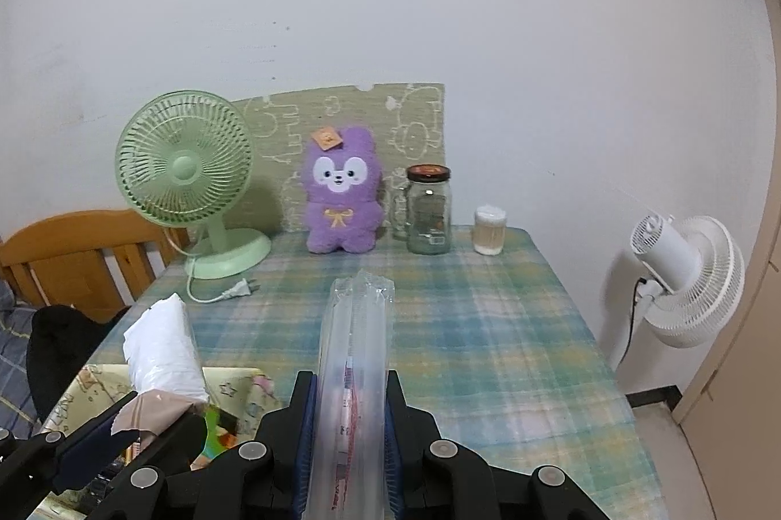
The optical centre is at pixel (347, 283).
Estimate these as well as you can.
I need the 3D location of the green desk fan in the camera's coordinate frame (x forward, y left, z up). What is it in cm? (43.2, 22.7, 19.6)
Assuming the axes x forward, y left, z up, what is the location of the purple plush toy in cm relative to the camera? (56.4, 0.8, 19.2)
